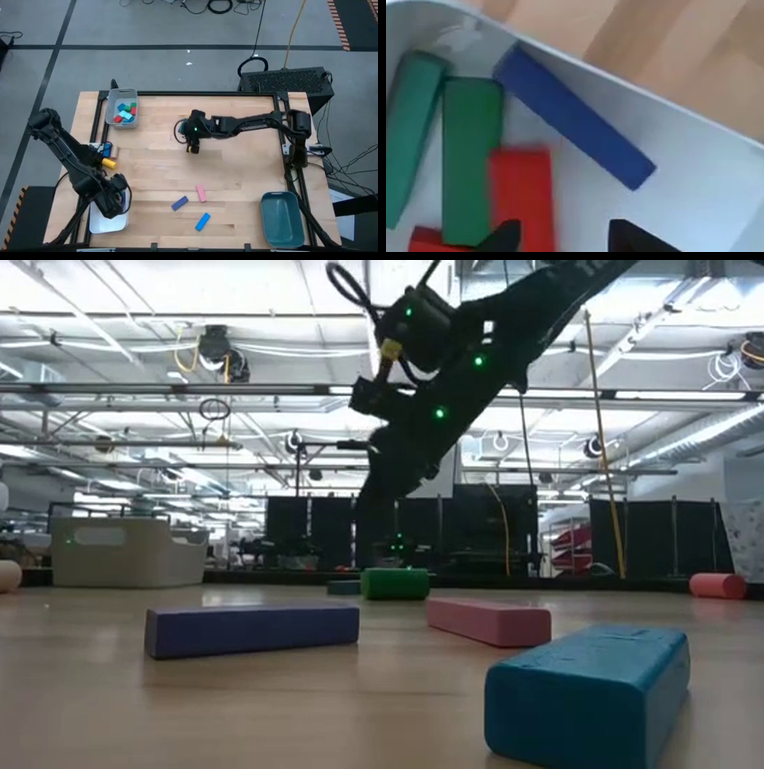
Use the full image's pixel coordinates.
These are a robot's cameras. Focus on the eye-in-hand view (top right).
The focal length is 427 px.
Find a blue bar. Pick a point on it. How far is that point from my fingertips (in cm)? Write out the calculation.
Where the fingertips would meet: at (561, 241), depth ≈ 11.0 cm
Blue bar: at (571, 117), depth ≈ 16.3 cm
Forward = object depth − fingertip depth = 16.3 − 11.0 = 5.3 cm
Right of the fingertips ≈ 0.9 cm
Down from the fingertips ≈ -3.8 cm
Total distance = √(forward² + right² + down²) = √(5.3² + 0.9² + (-3.8)²) = 6.6 cm
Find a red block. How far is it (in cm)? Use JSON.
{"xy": [521, 188], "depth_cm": 18.2}
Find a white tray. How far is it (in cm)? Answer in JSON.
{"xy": [716, 188], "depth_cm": 20.8}
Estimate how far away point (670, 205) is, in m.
0.21
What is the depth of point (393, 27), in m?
0.12
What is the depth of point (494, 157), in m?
0.18
